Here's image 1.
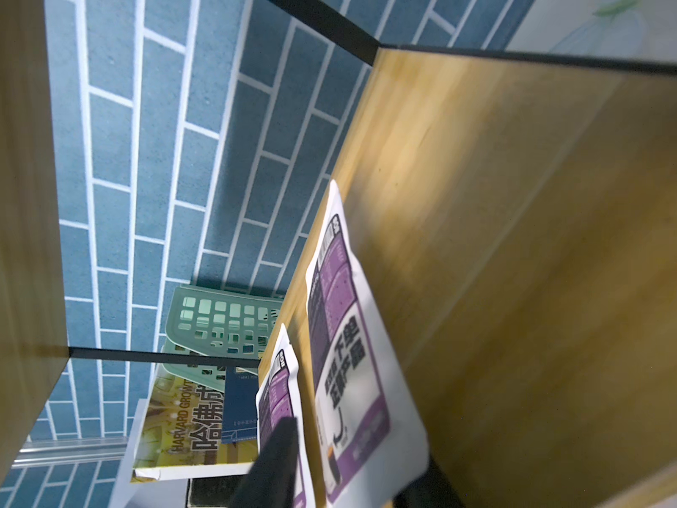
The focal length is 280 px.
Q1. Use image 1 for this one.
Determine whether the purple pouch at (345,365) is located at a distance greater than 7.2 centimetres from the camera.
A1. yes

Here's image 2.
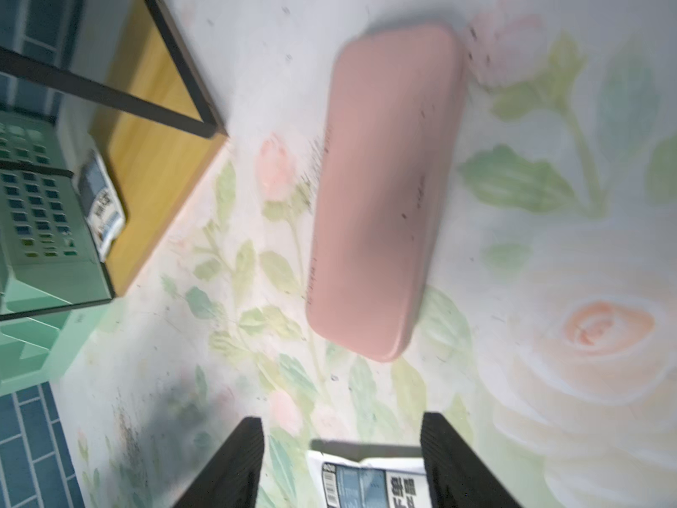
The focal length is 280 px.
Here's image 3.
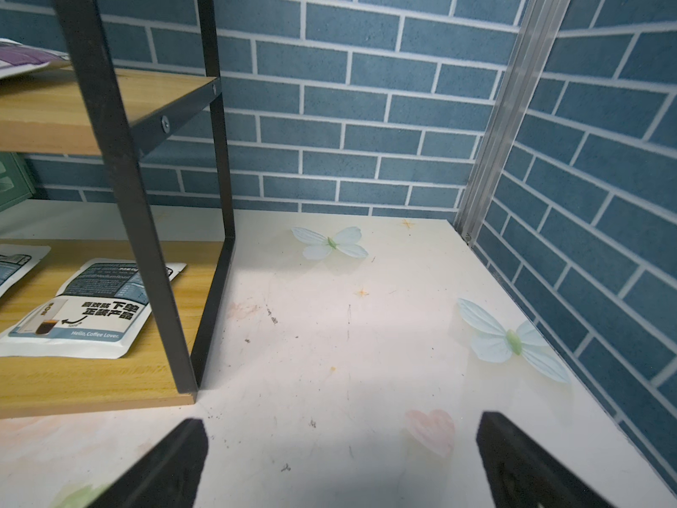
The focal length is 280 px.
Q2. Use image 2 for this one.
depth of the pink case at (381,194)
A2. approx. 15 centimetres

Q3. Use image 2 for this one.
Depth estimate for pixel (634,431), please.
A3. approx. 13 centimetres

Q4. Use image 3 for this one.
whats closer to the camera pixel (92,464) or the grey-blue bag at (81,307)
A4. pixel (92,464)

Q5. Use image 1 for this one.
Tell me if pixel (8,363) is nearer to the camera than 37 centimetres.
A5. yes

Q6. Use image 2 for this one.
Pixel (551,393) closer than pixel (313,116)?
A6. yes

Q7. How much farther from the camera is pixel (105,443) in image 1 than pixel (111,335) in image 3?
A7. 41 centimetres

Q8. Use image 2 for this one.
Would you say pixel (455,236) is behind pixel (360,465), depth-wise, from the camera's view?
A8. no

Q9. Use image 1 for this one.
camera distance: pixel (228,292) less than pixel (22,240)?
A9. no

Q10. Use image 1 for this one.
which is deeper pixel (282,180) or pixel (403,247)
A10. pixel (282,180)

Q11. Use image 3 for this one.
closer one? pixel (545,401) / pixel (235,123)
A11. pixel (545,401)

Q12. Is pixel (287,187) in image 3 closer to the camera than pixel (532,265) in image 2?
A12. no

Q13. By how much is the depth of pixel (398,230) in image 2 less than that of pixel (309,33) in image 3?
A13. 23 centimetres

